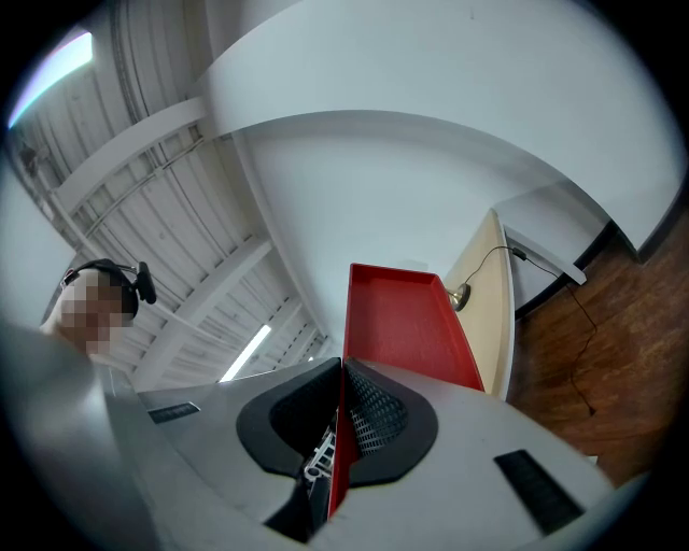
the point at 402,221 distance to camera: 1.1 m.
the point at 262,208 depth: 1.7 m.
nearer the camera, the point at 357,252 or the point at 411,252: The point at 411,252.
